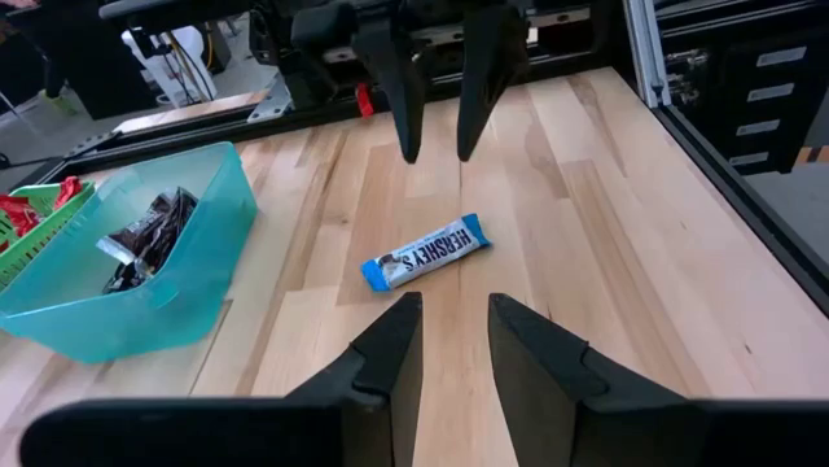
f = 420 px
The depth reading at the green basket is 35.4 centimetres.
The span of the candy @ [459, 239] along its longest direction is 8.7 centimetres.
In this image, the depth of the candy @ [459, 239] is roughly 29.7 centimetres.
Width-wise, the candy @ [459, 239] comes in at 2.3 centimetres.
